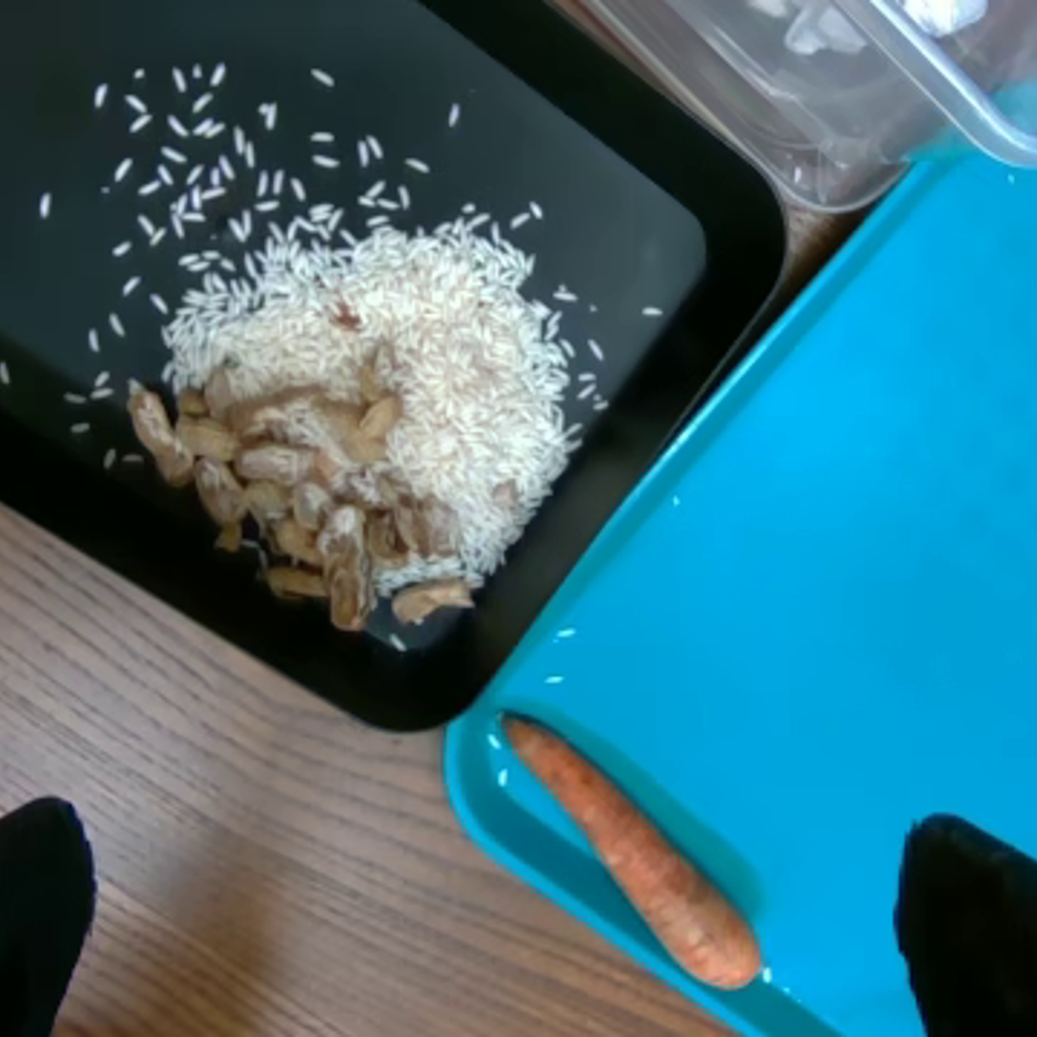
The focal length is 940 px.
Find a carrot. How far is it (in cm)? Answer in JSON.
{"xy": [698, 923], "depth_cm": 30.6}
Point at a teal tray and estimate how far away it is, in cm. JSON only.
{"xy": [992, 586], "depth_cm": 31.4}
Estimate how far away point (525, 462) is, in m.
0.290
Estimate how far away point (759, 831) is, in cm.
33.1
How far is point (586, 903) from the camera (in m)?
0.324
